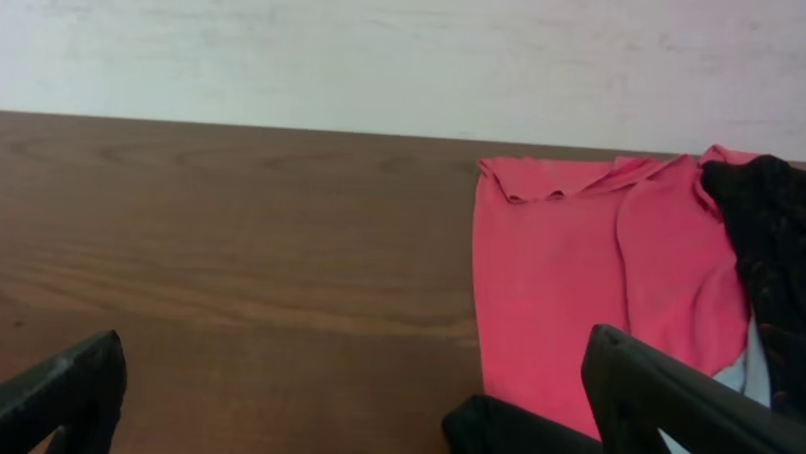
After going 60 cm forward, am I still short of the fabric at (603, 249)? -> no
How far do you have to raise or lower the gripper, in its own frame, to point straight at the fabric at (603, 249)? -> down by 13.6 cm
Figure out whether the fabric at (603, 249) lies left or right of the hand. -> right
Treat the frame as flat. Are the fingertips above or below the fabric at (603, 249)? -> below
